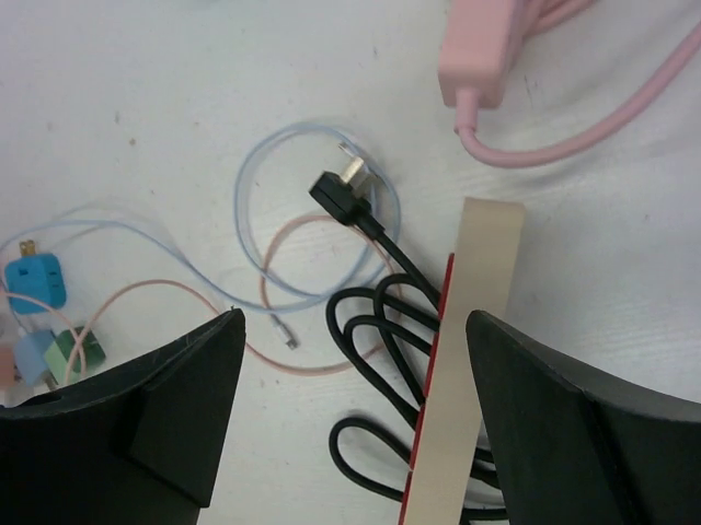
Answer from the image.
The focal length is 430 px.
### Tell me how far into the scene the spot at pixel (195, 392) sits, measured from the camera.
105 millimeters

### camera to the spot at pixel (172, 106) distance pls
344 millimeters

### Let me know whether the spot at pixel (84, 83) is farther from the camera than 870 millimeters. True or false?
False

